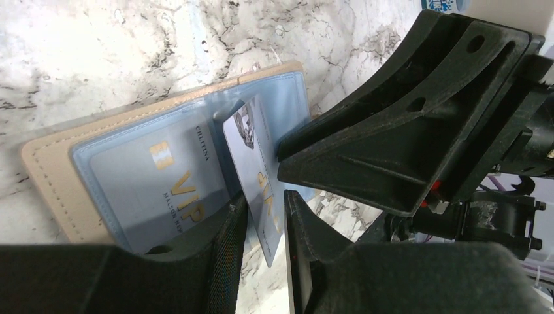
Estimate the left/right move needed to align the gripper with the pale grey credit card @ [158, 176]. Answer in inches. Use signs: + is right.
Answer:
-1.8
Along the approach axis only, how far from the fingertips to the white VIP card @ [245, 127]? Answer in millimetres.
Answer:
21
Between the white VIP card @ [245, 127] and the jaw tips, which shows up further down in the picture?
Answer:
The jaw tips.
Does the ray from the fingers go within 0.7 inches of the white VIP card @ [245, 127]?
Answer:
No.
